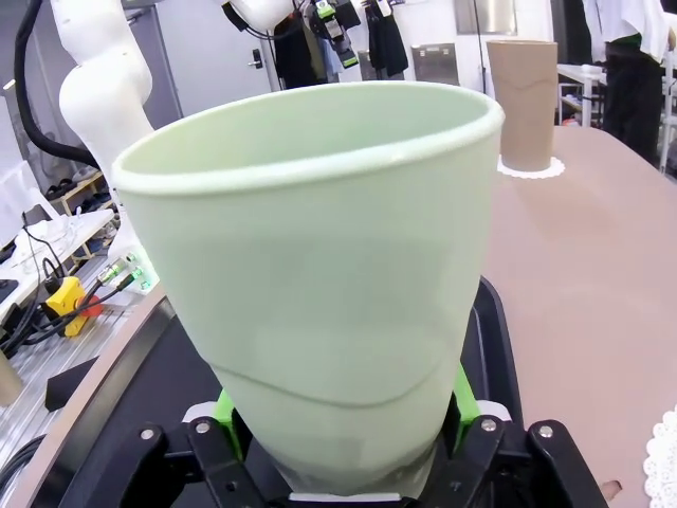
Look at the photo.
Give the depth of pixel <592, 195> relative to the camera. Give it in millimeters. Leave out the unit.
347
Give the depth of pixel <383, 482> relative to the camera. Give it in millimeters. Leave out the unit.
106
Give the depth of pixel <42, 358> relative to the camera. Give it in millimeters. Leave out the unit.
506
Give the depth of pixel <188, 428> relative to the camera. Give it in millimeters. Leave out the unit.
98
Give the depth of pixel <163, 439> relative to the camera. Give it in millimeters. Leave out the unit.
92
